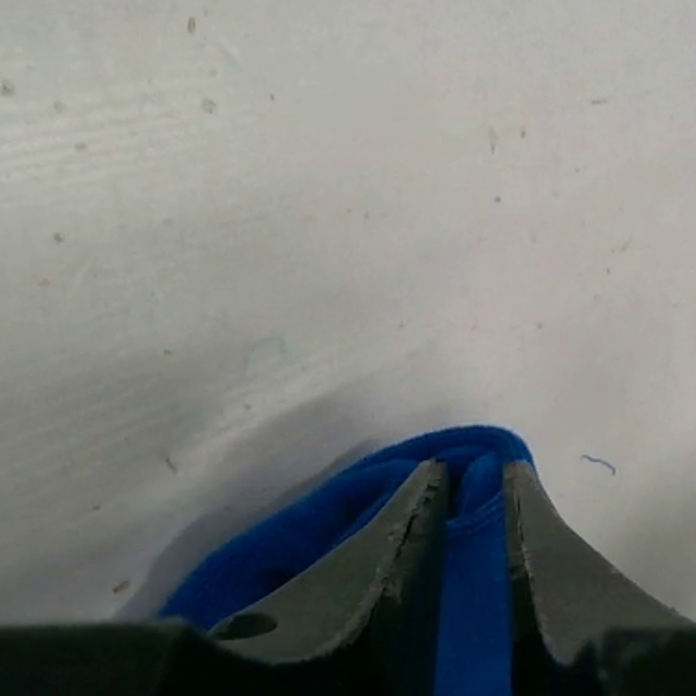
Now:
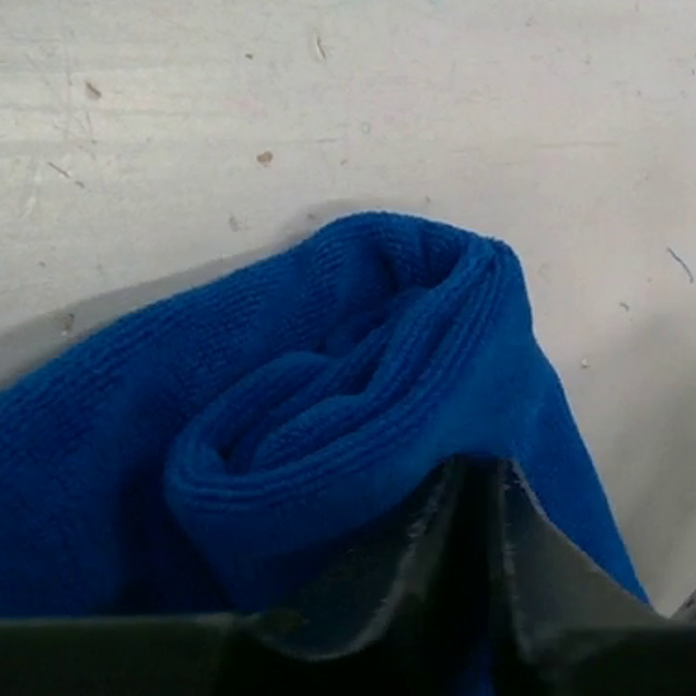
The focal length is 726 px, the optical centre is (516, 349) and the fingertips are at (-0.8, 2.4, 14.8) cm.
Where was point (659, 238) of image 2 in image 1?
[573, 450]
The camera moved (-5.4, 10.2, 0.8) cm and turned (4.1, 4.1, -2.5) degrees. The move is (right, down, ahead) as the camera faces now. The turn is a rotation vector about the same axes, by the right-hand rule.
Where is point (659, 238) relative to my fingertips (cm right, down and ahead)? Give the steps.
Match in image 1: (573, 450)
Lens distortion: small
Corrected for the turn = (573, 450) rotated by (-4.1, -4.1, 2.5) degrees = (516, 505)
Parallax in y = 505 - 238 = 267 px
Pixels from centre = 505 - 349 = 156 px
Depth = (focal length * move down - pixels from centre * move ahead) / parallax = (726 * 10.2 - 156 * 0.8) / 267 = (7405.2 - 124.8) / 267 = 7280.4 / 267 = 27.3 cm
Right of the camera = (x - centre x) * depth / focal length = (659 - 516) * 27.3 / 726 = 5.4 cm
Down from the camera = (y - centre y) * depth / focal length = (238 - 349) * 27.3 / 726 = -4.2 cm
From the fingertips = (right, down, depth) - fingertips = (5.4, -4.2, 27.3) - (-0.8, 2.4, 14.8) = (6.2, -6.6, 12.5) cm
Between the fingers? no
